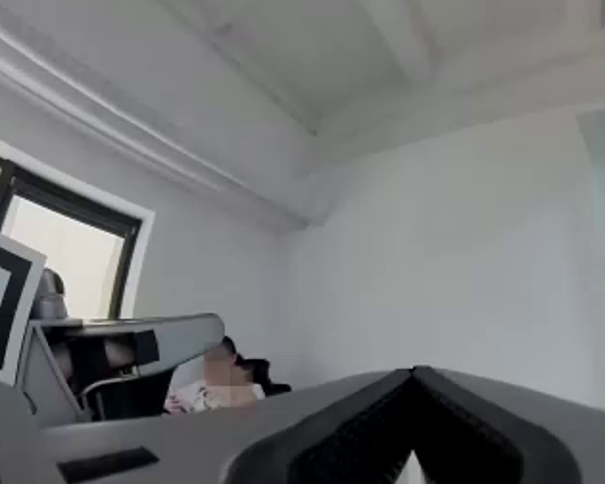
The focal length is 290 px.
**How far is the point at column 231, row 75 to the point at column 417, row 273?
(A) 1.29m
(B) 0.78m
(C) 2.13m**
(C)

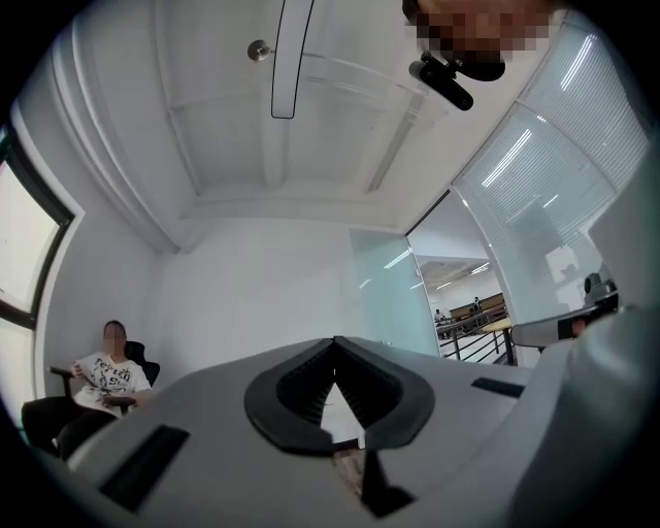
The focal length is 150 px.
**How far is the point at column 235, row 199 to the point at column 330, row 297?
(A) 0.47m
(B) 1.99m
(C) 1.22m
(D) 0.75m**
(B)

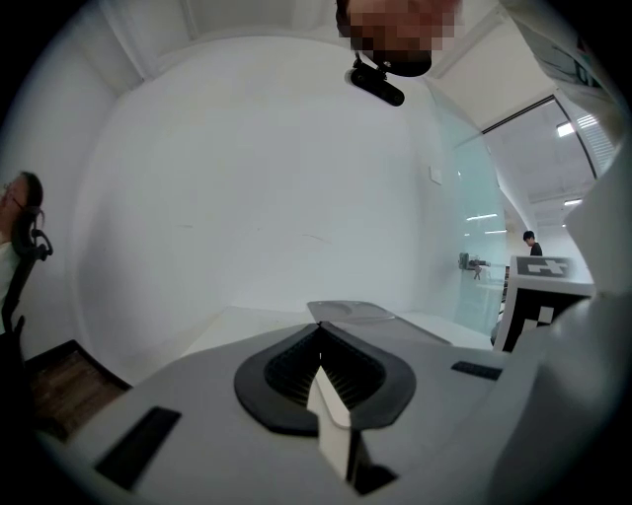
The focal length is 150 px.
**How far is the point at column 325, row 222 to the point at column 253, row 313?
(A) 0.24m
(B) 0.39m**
(B)

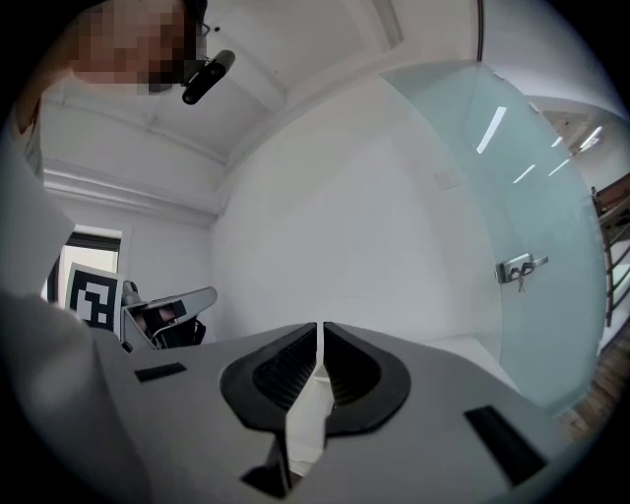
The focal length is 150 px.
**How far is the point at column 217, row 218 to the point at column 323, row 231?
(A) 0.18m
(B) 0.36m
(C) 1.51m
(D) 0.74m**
(C)

